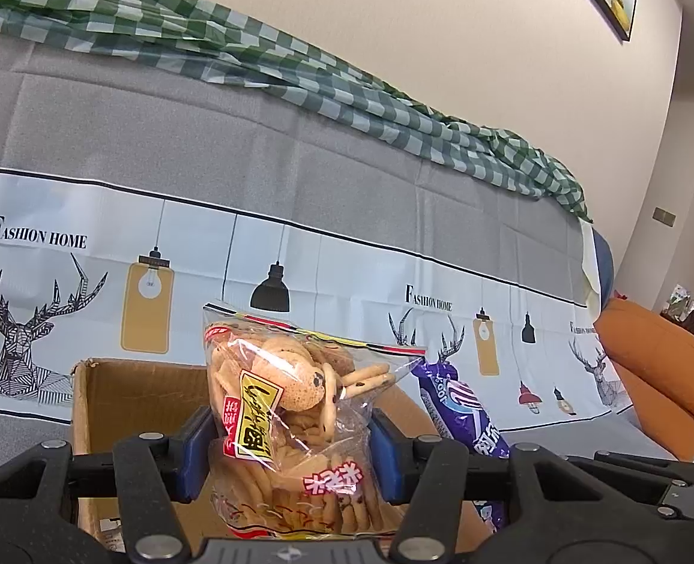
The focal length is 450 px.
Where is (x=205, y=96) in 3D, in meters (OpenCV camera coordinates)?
(-0.182, -0.251, 0.539)

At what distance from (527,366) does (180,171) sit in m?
0.782

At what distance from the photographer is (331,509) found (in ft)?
0.394

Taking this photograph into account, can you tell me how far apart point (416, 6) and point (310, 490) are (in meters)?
0.990

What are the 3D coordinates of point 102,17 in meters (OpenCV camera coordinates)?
(-0.286, -0.335, 0.417)

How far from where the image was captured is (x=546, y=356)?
38.07 inches

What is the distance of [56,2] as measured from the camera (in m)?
0.373

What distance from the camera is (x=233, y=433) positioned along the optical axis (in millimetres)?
118

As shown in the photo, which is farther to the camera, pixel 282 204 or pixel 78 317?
pixel 282 204

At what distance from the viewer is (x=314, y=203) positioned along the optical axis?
2.142ft

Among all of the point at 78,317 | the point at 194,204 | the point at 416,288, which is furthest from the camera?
the point at 416,288

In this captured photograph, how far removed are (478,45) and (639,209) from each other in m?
1.333

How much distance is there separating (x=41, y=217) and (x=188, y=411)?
0.321m

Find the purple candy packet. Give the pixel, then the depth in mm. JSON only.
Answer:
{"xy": [461, 413], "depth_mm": 212}

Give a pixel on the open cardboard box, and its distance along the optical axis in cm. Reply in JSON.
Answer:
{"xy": [125, 395], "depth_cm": 29.1}

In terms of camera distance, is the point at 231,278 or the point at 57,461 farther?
the point at 231,278

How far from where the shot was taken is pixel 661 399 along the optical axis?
3.198ft

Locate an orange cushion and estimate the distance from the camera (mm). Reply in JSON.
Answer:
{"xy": [660, 371], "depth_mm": 1033}

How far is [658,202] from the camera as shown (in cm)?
248.8

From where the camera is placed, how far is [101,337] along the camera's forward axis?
1.554ft
